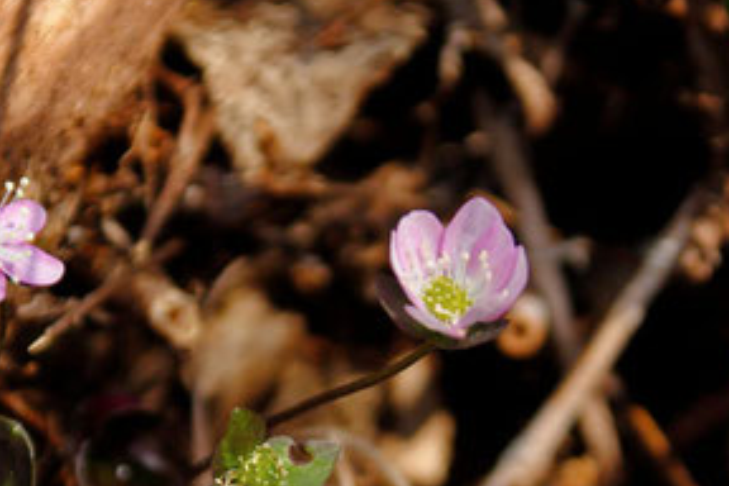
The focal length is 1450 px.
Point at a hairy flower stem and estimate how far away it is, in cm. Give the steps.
Position in the image: (337, 393)
Edges: (193, 464), (434, 348)
Size in the image = sqrt((434 - 193)^2 + (464 - 348)^2) = 267 px
Actual size ≈ 2.2 cm
Distance from the camera = focal length * actual size / size in the image = 1450 * 2.2 / 267 = 11.9 cm
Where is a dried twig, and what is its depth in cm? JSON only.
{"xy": [578, 380], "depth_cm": 17.0}
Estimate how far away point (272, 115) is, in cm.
16.3
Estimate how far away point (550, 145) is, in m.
0.175
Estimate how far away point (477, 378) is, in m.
0.181
